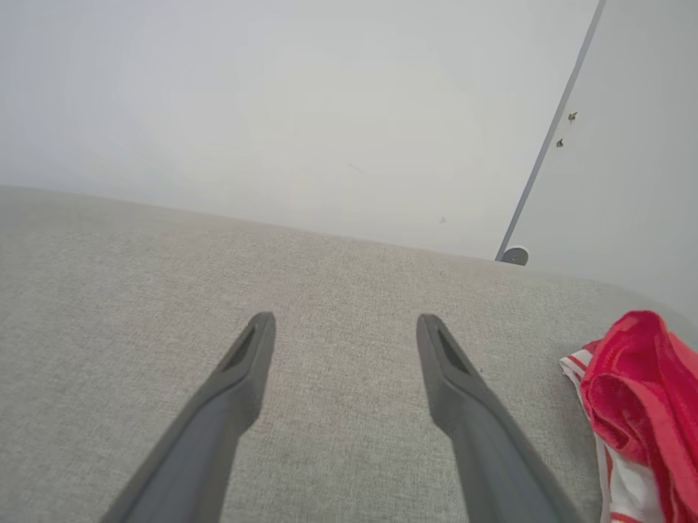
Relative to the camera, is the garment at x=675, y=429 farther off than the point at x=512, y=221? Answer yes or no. no
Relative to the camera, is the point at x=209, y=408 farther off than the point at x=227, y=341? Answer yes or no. no
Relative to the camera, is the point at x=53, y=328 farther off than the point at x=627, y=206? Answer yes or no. no
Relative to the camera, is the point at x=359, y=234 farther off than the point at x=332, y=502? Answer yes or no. yes
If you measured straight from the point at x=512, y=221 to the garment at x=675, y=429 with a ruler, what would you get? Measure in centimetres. 45.9
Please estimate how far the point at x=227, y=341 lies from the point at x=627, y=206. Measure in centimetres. 66.5
